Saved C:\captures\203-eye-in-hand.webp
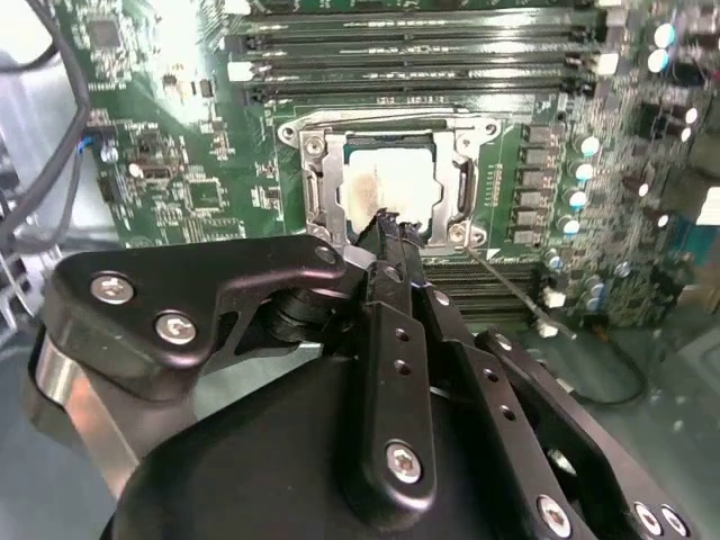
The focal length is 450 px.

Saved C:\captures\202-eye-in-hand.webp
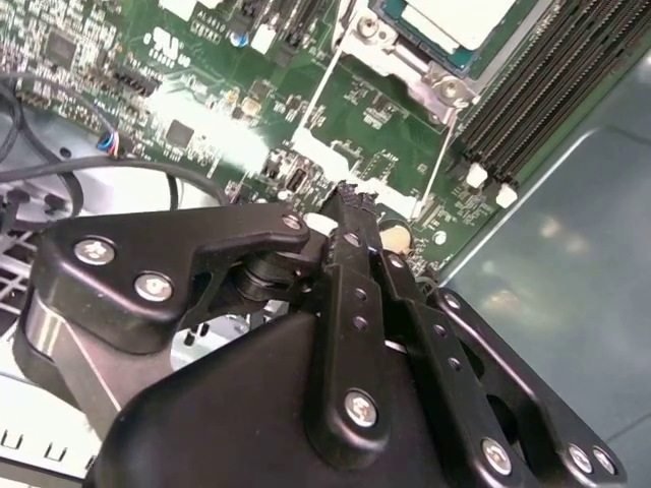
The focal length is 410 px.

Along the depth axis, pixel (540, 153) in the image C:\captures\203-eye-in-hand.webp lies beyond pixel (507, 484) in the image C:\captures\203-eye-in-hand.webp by 139 mm.
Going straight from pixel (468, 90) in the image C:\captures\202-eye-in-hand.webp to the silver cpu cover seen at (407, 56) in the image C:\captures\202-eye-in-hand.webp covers 33 mm.
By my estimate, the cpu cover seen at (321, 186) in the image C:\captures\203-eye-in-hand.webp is 215 mm from the camera.
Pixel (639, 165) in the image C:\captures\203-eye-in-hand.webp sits 214 mm from the camera.
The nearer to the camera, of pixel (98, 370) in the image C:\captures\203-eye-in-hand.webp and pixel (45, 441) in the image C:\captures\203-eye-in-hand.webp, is pixel (98, 370) in the image C:\captures\203-eye-in-hand.webp.
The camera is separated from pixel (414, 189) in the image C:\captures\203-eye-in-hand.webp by 213 mm.
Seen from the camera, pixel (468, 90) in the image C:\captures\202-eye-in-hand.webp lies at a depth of 183 mm.
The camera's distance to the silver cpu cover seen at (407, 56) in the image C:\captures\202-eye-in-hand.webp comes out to 173 mm.
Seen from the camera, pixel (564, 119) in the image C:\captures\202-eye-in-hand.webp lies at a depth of 193 mm.
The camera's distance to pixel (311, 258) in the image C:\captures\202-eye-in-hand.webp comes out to 115 mm.
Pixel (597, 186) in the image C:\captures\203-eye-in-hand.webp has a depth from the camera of 219 mm.
